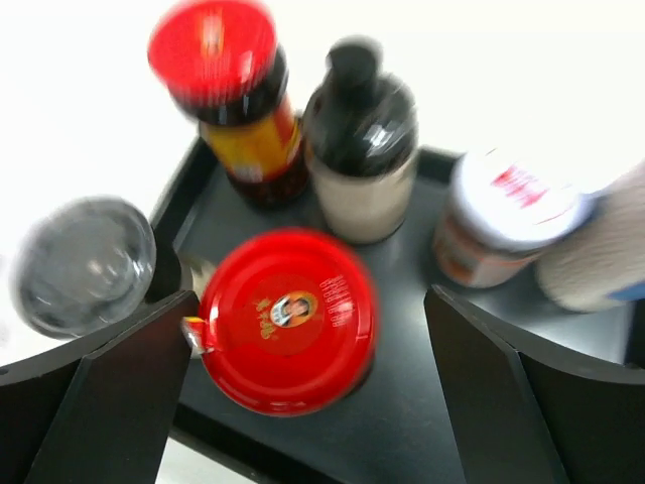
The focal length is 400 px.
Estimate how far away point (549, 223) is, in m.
0.184
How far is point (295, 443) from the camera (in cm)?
25.3
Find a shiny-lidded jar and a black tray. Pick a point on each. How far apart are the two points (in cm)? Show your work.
Shiny-lidded jar: pixel (216, 54), depth: about 19.3 cm
Black tray: pixel (386, 434), depth: about 24.9 cm
Offset in the image plane: about 23.1 cm
Depth offset = 24.9 - 19.3 = 5.6 cm
Straight-line distance = sqrt(offset in the image plane^2 + depth offset^2) = sqrt(23.1^2 + 5.6^2) = 23.8 cm
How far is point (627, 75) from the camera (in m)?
0.313
